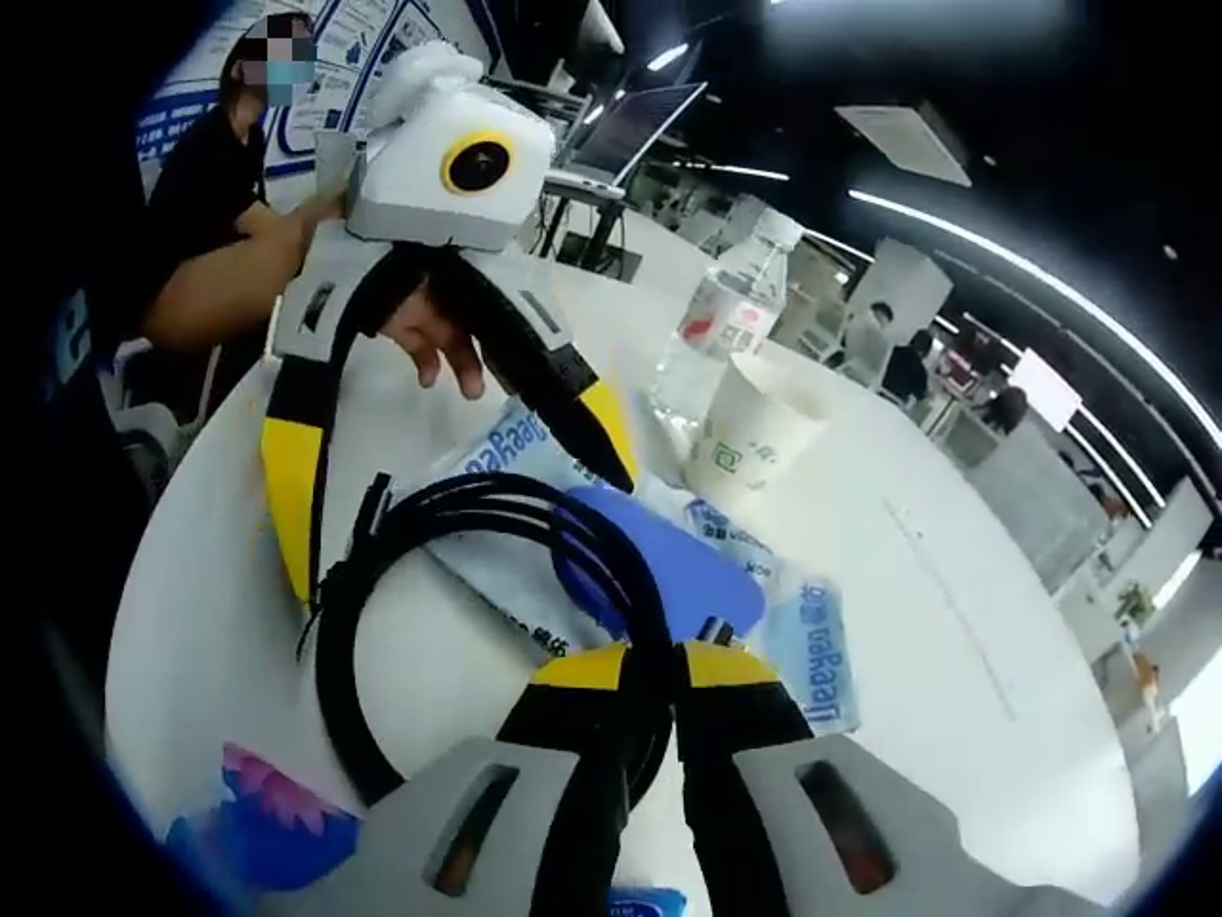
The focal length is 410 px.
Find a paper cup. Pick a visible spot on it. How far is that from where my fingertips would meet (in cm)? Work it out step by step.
Where the fingertips would meet: at (685, 631), depth ≈ 12.8 cm
Paper cup: at (766, 419), depth ≈ 21.0 cm
Forward = object depth − fingertip depth = 21.0 − 12.8 = 8.2 cm
Right of the fingertips ≈ 5.0 cm
Down from the fingertips ≈ -8.0 cm
Total distance = √(forward² + right² + down²) = √(8.2² + 5.0² + (-8.0)²) = 12.5 cm
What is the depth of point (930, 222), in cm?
315.1
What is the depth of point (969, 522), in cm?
53.0
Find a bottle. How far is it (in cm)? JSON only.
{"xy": [736, 306], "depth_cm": 25.1}
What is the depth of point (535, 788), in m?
0.047
